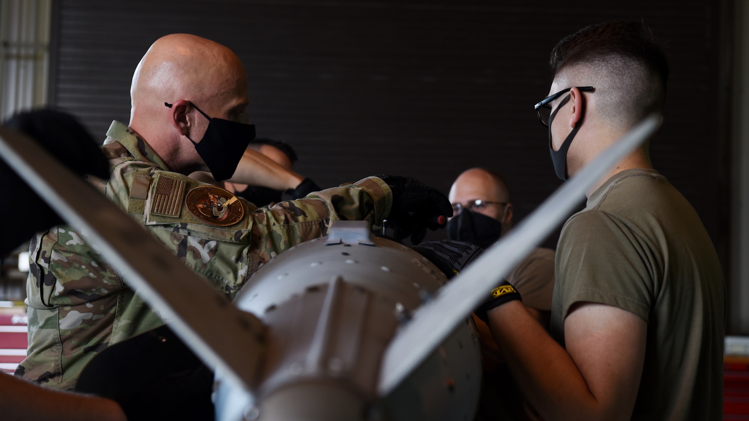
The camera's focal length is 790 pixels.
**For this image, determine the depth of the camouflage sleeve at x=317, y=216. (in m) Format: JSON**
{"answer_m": 1.649}

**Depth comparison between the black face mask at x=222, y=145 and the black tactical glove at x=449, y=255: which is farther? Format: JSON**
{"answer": "black face mask"}

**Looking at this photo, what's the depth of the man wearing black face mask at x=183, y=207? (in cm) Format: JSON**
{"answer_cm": 159.5}

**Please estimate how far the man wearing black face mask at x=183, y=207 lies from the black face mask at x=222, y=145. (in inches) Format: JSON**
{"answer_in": 13.8}

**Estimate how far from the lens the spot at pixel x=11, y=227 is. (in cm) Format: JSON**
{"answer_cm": 117.8}

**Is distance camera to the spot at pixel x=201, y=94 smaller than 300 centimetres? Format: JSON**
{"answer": true}

